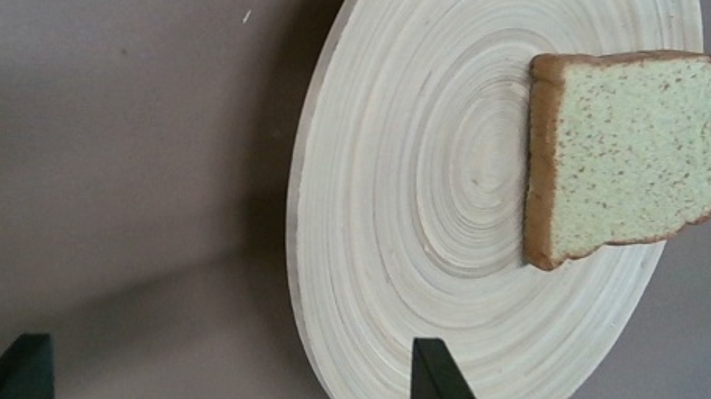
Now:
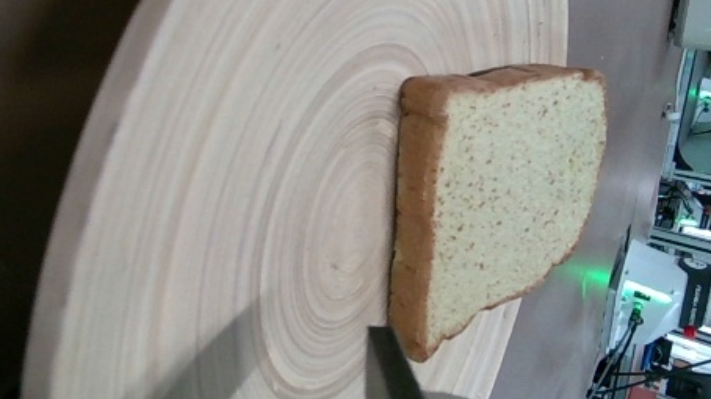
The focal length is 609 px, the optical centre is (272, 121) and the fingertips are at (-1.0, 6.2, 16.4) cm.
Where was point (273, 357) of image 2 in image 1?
[425, 227]
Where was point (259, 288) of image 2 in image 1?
[416, 176]
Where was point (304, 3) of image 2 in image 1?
out of view
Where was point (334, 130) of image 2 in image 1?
[473, 83]
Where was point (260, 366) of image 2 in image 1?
[415, 228]
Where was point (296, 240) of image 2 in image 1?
[443, 153]
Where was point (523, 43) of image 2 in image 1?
[655, 33]
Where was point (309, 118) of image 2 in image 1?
[452, 71]
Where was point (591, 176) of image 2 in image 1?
out of view
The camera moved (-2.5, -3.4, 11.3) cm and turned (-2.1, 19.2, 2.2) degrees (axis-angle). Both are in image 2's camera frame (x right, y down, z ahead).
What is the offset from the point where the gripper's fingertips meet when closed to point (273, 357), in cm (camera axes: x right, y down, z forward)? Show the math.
Match in image 1: (425, 227)
Lens distortion: small
Corrected for the turn = (425, 227) rotated by (2.1, -19.2, -2.2) degrees = (221, 200)
Disparity in y = 200 - 357 = -157 px
Pixels from centre = 200 - 121 = 79 px
Depth = (focal length * move down - pixels from centre * move ahead) / disparity = (609 * (-3.4) - 79 * 11.3) / (-157) = (-2070.6 - 892.7) / (-157) = -2963.3 / (-157) = 18.9 cm
Right of the camera = (x - centre x) * depth / focal length = (273 - 272) * 18.9 / 609 = 0.0 cm
Down from the camera = (y - centre y) * depth / focal length = (357 - 121) * 18.9 / 609 = 7.3 cm
Offset = (right, down, depth) - fingertips = (0.0, 7.3, 18.9) - (-1.0, 6.2, 16.4) = (1.0, 1.1, 2.5) cm
If I closed now, would that point be between the fingertips? no
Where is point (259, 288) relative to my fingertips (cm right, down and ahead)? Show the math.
Match in image 1: (416, 176)
Lens distortion: small
Corrected for the turn = (416, 176) rotated by (2.1, -19.2, -2.2) degrees = (211, 151)
Disparity in y = 151 - 288 = -137 px
Pixels from centre = 151 - 121 = 30 px
Depth = (focal length * move down - pixels from centre * move ahead) / disparity = (609 * (-3.4) - 30 * 11.3) / (-137) = (-2070.6 - 339) / (-137) = -2409.6 / (-137) = 17.6 cm
Right of the camera = (x - centre x) * depth / focal length = (259 - 272) * 17.6 / 609 = -0.4 cm
Down from the camera = (y - centre y) * depth / focal length = (288 - 121) * 17.6 / 609 = 4.8 cm
Offset = (right, down, depth) - fingertips = (-0.4, 4.8, 17.6) - (-1.0, 6.2, 16.4) = (0.6, -1.4, 1.2) cm
If I closed now, would that point be between the fingertips? maybe
